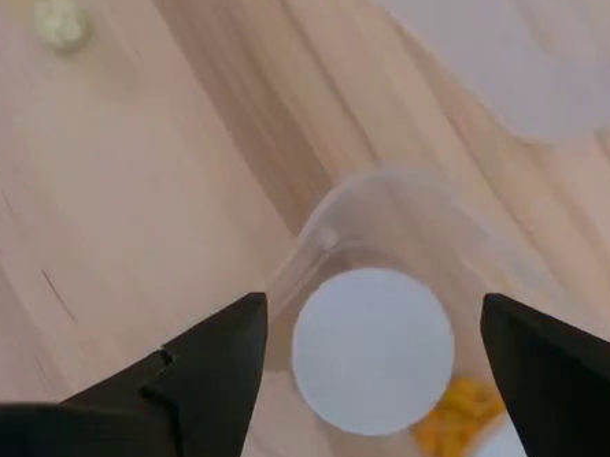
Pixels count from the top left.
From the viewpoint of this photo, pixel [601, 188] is 7.7 inches away.
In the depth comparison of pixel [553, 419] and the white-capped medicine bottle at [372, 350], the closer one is pixel [553, 419].
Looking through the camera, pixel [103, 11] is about 8.1 inches away.
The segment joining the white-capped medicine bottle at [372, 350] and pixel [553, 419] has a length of 2.0 inches.
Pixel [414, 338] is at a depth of 4.6 inches.
